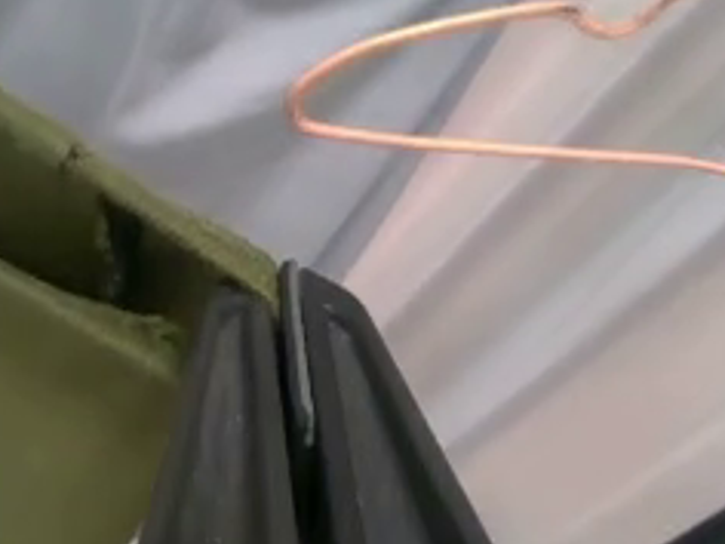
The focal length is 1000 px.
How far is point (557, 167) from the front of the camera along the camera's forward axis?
3.868 feet

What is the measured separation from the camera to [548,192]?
121.1 cm

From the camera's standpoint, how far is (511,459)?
1412 mm

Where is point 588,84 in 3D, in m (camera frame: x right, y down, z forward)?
(0.235, -0.201, 1.140)

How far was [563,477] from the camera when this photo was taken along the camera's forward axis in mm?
1398

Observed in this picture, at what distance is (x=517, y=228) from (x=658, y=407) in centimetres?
29.2

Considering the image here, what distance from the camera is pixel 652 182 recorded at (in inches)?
45.72

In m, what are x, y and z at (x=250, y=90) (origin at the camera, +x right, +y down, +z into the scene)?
(-0.066, -0.104, 0.574)

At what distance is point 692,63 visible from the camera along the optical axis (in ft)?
3.618

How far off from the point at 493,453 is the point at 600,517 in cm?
16.5

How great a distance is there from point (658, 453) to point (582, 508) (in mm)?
144

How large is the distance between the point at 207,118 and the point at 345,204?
114 millimetres

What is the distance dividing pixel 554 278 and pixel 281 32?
75.3 cm

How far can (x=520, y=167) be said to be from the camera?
3.883 feet

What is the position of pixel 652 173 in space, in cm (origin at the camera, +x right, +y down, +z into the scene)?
(30.8, -10.5, 115.7)

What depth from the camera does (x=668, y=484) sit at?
1.348 metres

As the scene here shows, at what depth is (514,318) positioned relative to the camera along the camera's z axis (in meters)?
1.282
